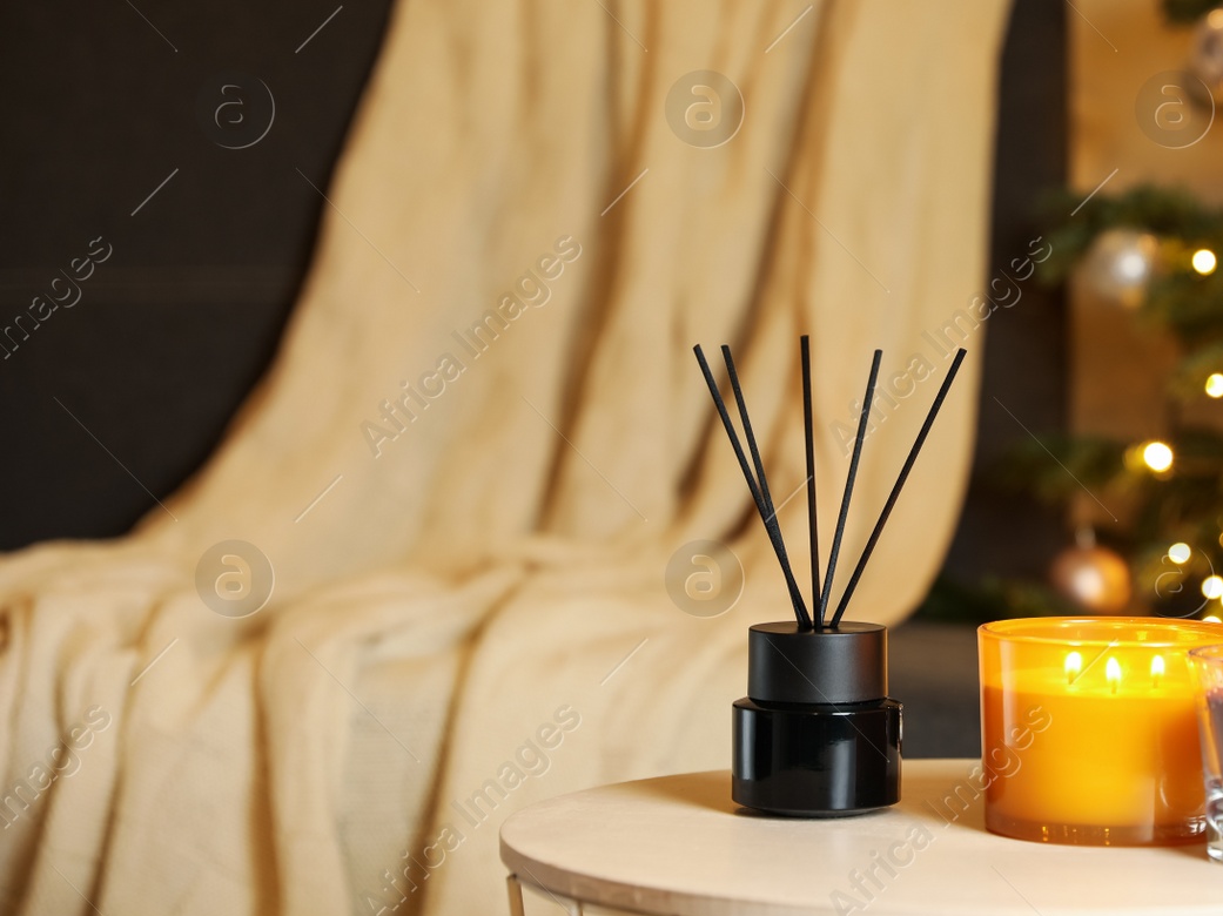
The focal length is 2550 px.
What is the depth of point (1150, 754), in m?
1.12
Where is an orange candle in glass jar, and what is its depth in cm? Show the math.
Pixel: (1093, 729)
Edge pixels: (1086, 844), (1100, 619)
Apparent span = √((1100 - 1086)² + (844 - 619)²) = 225 px
Physical span ≈ 10.0 cm
Distance from the camera = focal length × physical span / apparent span = 2550 × 10.0 / 225 = 113.3 cm
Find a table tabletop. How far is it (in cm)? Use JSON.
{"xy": [961, 873], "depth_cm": 106.5}
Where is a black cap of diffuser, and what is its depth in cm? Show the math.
Pixel: (818, 664)
Edge pixels: (751, 664), (886, 664)
Apparent span = 886 - 751 = 135 px
Physical span ≈ 6.3 cm
Distance from the camera = focal length × physical span / apparent span = 2550 × 6.3 / 135 = 119.0 cm
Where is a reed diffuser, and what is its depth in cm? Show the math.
Pixel: (817, 652)
Edge pixels: (805, 337), (817, 817)
Apparent span = √((817 - 805)² + (817 - 337)²) = 480 px
Physical span ≈ 22.2 cm
Distance from the camera = focal length × physical span / apparent span = 2550 × 22.2 / 480 = 117.9 cm
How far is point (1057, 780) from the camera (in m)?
1.13
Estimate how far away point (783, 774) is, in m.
1.16
